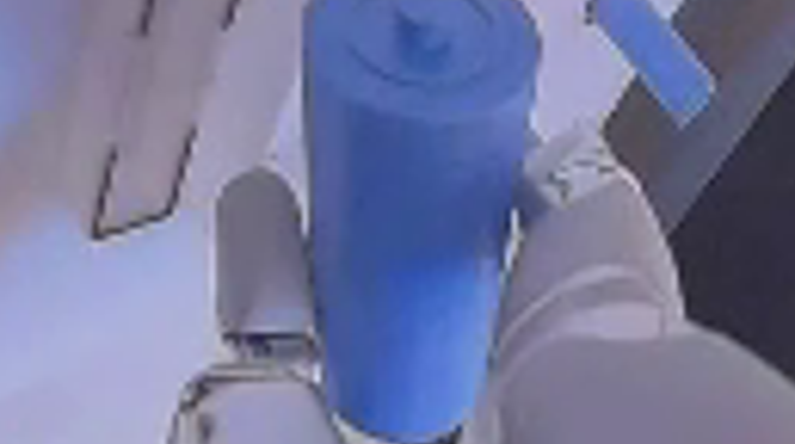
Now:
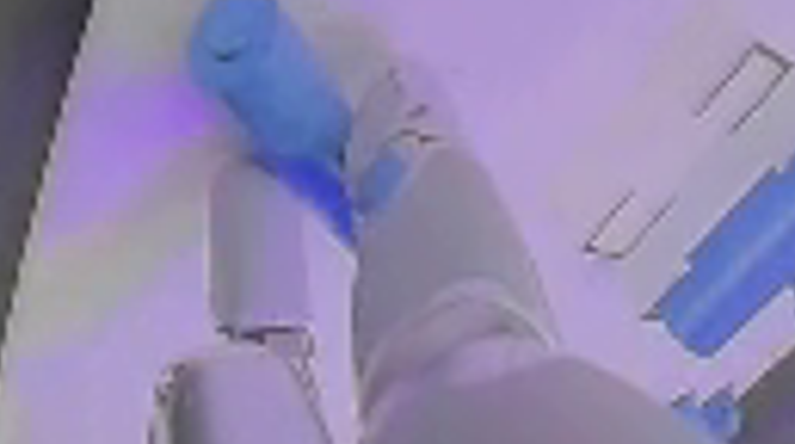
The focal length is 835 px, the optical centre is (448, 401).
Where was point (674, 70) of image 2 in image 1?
[100, 13]
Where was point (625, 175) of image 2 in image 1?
[96, 158]
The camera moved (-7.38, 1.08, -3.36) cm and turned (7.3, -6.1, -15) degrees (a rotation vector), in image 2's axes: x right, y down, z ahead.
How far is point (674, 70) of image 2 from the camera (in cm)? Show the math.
Match in image 1: (100, 13)
Lens distortion: too large to triangulate
Estimated depth ≈ 16.0 cm
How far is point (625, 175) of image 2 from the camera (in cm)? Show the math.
Match in image 1: (96, 158)
Lens distortion: too large to triangulate
Estimated depth ≈ 17.3 cm
